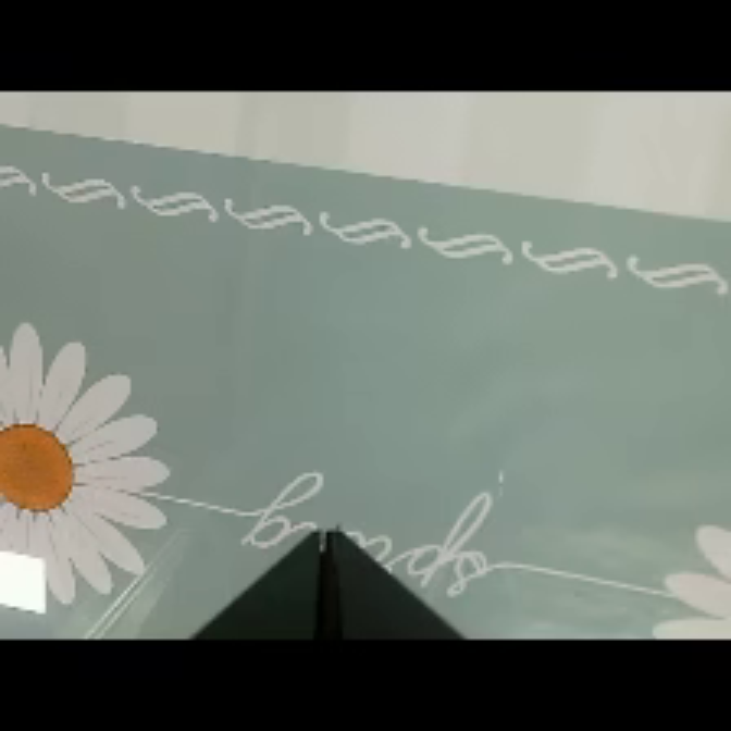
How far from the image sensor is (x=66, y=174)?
0.924 feet

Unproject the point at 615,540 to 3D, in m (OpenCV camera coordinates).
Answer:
(0.111, 0.049, 0.279)

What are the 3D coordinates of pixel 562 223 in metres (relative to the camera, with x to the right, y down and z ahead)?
(0.083, -0.062, 0.252)

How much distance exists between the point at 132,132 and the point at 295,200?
6.5 cm

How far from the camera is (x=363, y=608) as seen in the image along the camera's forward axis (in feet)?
0.48

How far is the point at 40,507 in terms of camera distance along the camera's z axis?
12.71 inches

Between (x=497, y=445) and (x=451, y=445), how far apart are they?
0.055 feet

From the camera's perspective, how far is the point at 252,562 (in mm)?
311

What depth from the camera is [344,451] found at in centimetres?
28.9

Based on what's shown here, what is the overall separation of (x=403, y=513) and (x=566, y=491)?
6.1 centimetres

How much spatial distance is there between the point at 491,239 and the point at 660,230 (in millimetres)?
54

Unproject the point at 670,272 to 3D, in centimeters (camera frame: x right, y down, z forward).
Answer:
(11.8, -4.5, 25.0)

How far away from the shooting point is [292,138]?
262 millimetres

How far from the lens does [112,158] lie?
277 mm

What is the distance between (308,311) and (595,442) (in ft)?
0.38

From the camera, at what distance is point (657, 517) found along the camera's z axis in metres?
0.27

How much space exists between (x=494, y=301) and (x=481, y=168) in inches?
1.79

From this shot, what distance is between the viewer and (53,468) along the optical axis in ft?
1.04
